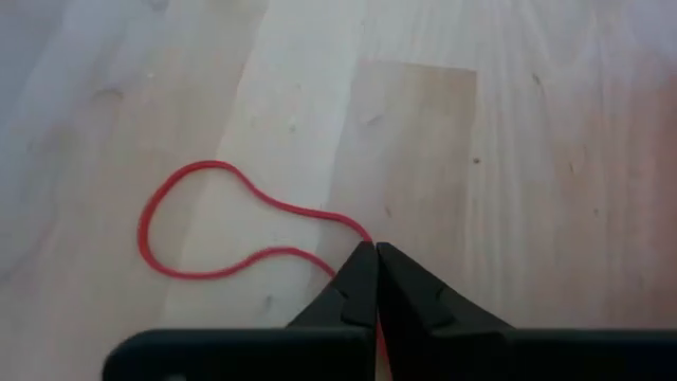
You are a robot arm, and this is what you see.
> Please report the distance between the lens and pixel (260, 169).
A. 1.4 inches B. 5.1 inches C. 2.6 inches D. 9.7 inches
B. 5.1 inches
> Report the depth value at pixel (251, 221).
A. 2.6 inches B. 4.8 inches C. 1.4 inches D. 0.8 inches
B. 4.8 inches
> Guess how far pixel (144, 285) is from the lens.
A. 4.6 inches B. 3.2 inches C. 2.2 inches D. 6.6 inches
A. 4.6 inches
> Is pixel (21, 254) nearer than 8 inches to the camera or not?
A. No B. Yes
B. Yes
